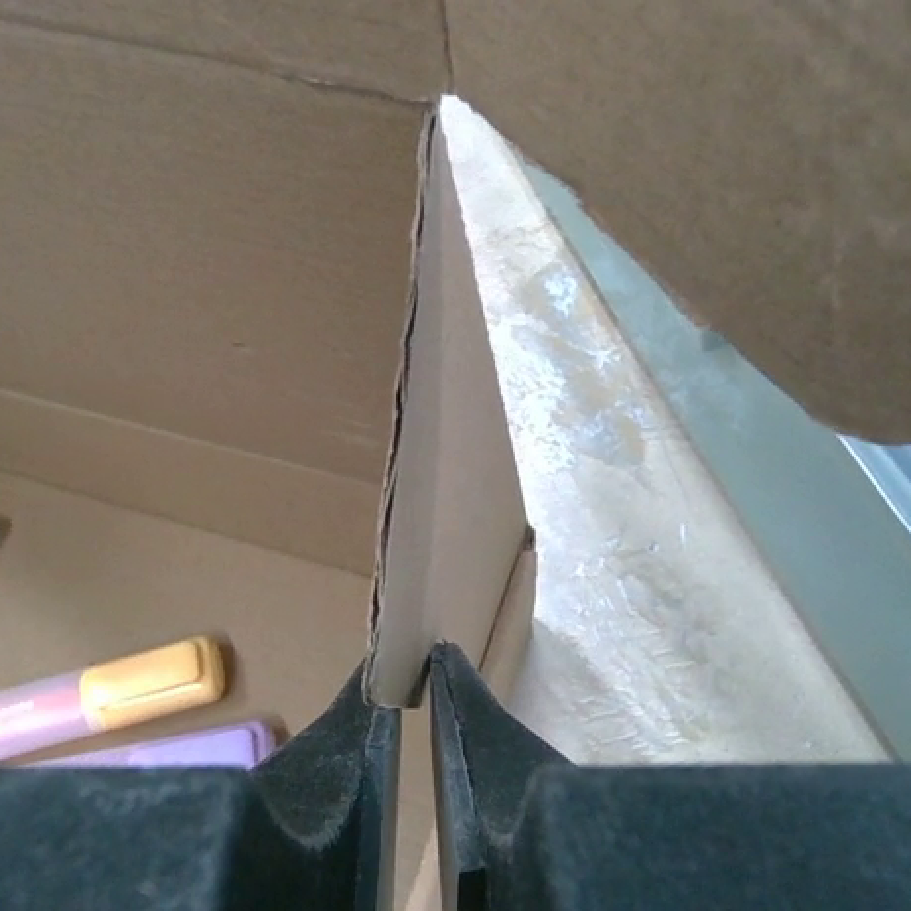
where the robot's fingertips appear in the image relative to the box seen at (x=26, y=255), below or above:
below
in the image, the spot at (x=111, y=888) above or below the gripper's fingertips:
below
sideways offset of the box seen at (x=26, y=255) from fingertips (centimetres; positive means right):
-8.2
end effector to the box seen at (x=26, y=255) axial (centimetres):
7.6
